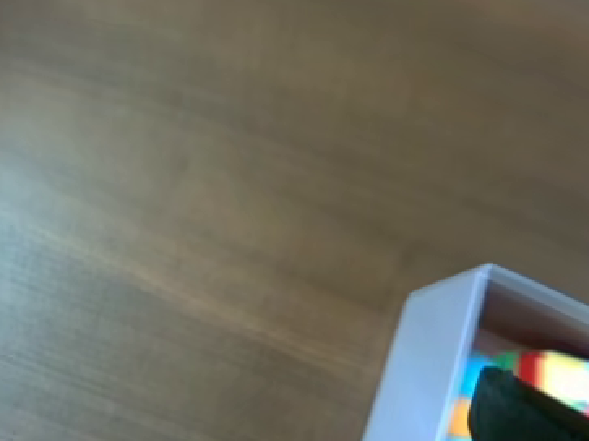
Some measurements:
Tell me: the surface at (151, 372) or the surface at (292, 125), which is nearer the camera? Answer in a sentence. The surface at (151, 372) is closest.
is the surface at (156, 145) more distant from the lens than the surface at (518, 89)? no
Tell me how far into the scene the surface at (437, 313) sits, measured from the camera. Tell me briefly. 324 mm.
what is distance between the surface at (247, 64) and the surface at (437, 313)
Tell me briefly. Around 229 mm.
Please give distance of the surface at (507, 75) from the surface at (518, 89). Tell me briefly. Somewhere around 15 mm.
